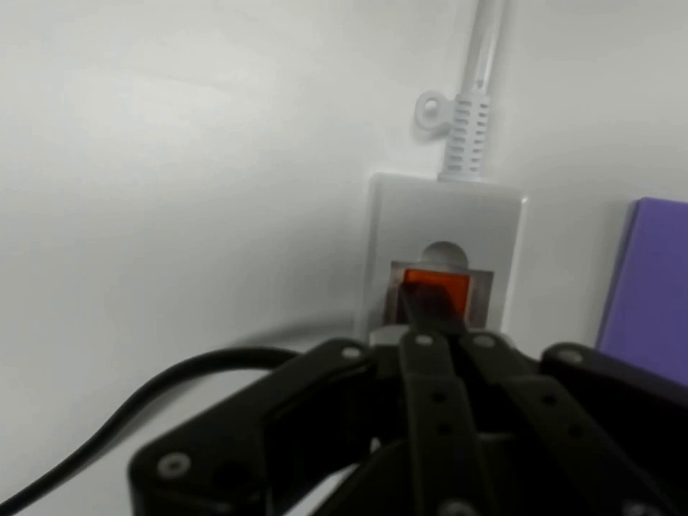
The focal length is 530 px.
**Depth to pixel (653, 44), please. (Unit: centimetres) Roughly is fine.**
19 centimetres.

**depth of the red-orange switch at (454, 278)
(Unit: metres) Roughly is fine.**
0.16 metres.

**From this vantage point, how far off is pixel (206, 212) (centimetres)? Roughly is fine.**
20 centimetres.

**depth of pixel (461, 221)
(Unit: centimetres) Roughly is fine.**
16 centimetres.

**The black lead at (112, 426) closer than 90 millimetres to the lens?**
Nope.

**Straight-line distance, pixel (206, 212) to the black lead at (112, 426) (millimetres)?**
98 millimetres.

